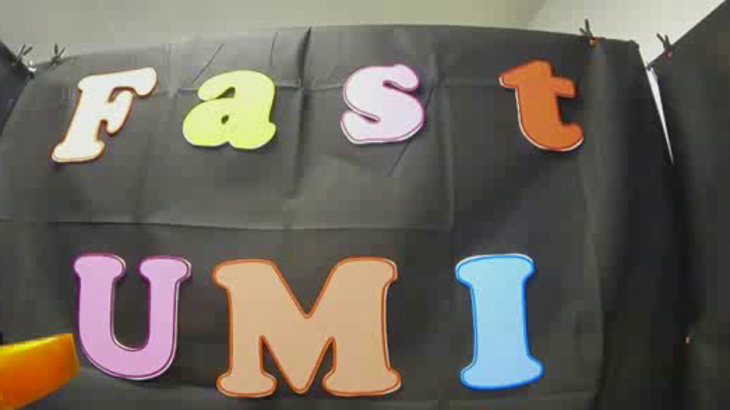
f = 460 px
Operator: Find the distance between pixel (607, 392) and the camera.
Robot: Depth: 766 mm.
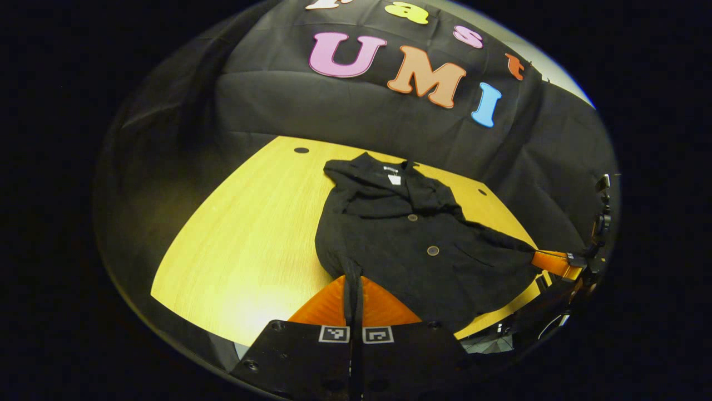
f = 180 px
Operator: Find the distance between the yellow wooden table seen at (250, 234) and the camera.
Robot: Depth: 240 mm.
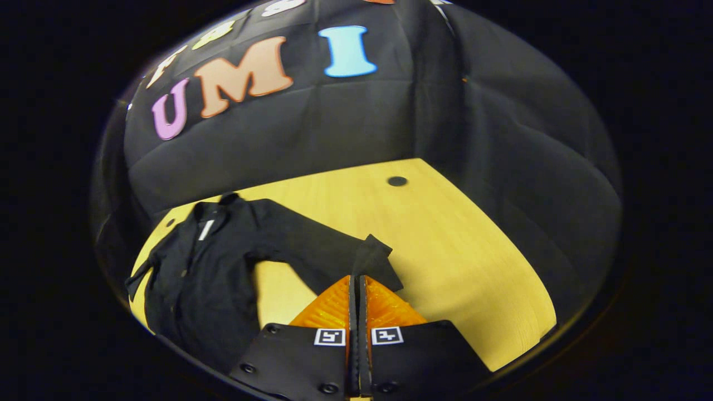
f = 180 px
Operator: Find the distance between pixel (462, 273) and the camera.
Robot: Depth: 240 mm.
